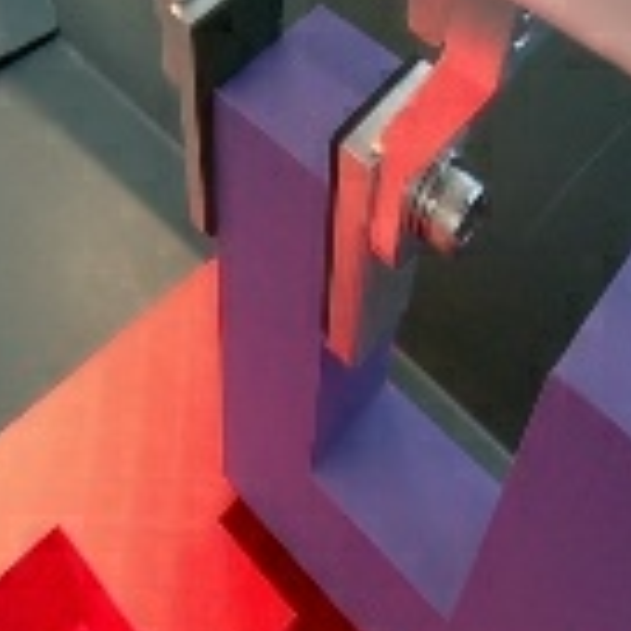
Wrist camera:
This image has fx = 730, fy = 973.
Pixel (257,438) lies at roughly 178 millimeters from the camera.
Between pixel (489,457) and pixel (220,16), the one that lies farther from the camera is pixel (489,457).
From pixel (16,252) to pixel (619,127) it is 252 millimeters.
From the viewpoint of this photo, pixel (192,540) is 200 millimeters away.
